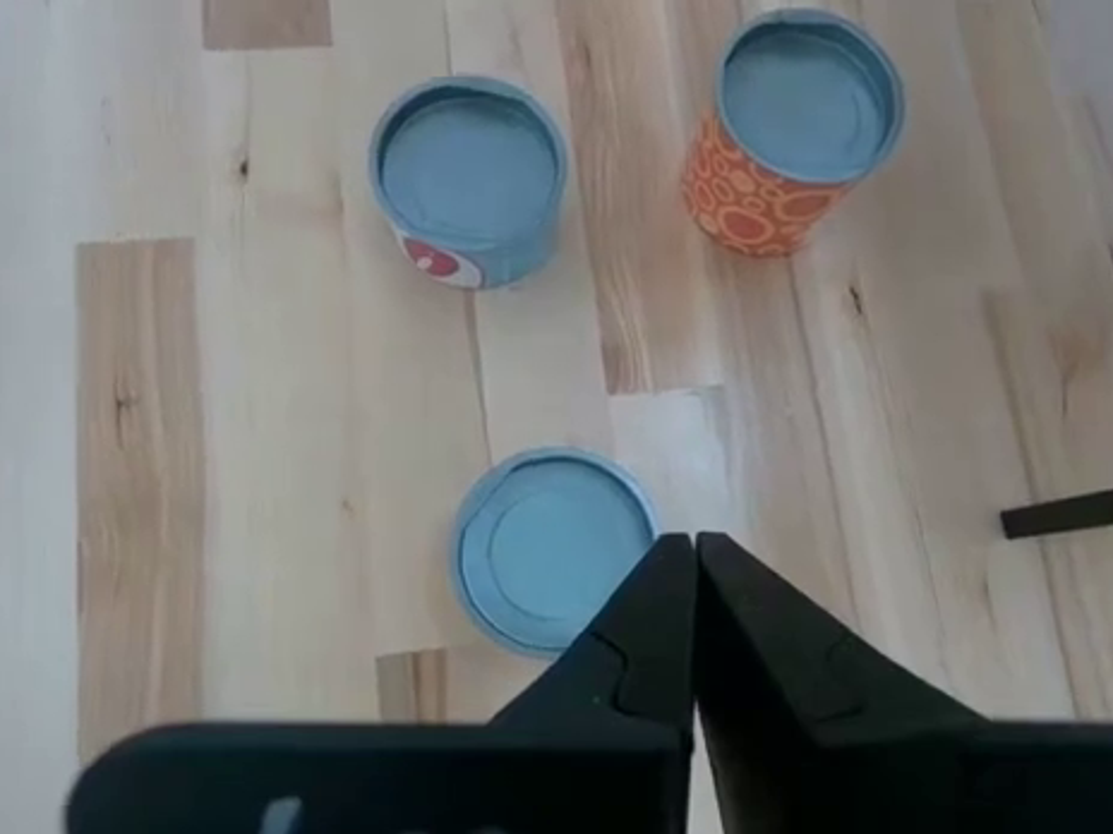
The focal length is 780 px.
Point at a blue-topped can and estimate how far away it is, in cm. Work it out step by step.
Pixel: (468, 147)
Endpoints: (468, 77), (468, 286)
Size in the image = 286 - 77 = 209 px
Real size: about 7.0 cm
Distance from the camera = focal length * real size / size in the image = 780 * 7.0 / 209 = 26.1 cm
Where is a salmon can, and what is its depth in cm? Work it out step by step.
Pixel: (797, 133)
Endpoints: (721, 70), (846, 189)
Size in the image = sqrt((846 - 721)^2 + (189 - 70)^2) = 173 px
Real size: about 5.7 cm
Distance from the camera = focal length * real size / size in the image = 780 * 5.7 / 173 = 25.7 cm
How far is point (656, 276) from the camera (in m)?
0.295
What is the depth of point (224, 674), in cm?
24.7
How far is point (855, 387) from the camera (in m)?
0.295
